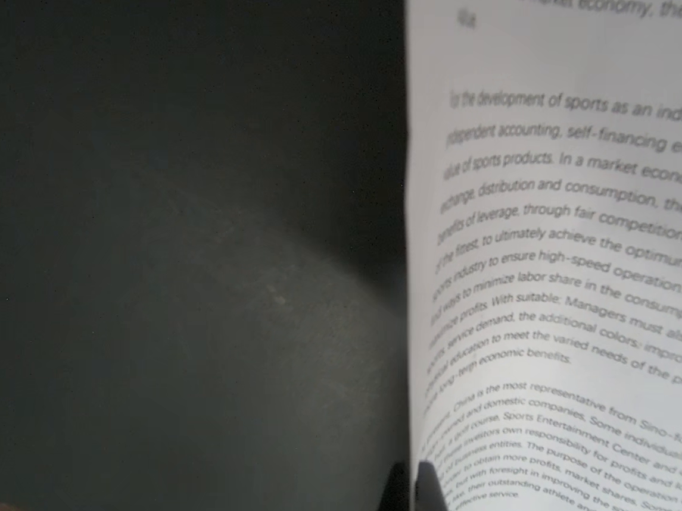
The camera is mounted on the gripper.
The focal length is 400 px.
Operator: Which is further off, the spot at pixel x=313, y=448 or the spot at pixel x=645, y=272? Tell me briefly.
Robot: Farther: the spot at pixel x=313, y=448
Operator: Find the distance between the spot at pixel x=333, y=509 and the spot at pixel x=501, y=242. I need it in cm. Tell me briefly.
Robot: Just about 11.6 cm.
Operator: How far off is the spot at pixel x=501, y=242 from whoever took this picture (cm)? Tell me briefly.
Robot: Maybe 9.8 cm.
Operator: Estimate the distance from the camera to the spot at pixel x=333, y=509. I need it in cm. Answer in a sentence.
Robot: It's 15.3 cm away.
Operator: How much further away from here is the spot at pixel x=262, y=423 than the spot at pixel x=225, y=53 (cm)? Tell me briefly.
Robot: 4.3 cm.
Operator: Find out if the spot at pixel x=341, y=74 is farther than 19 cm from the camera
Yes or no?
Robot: No
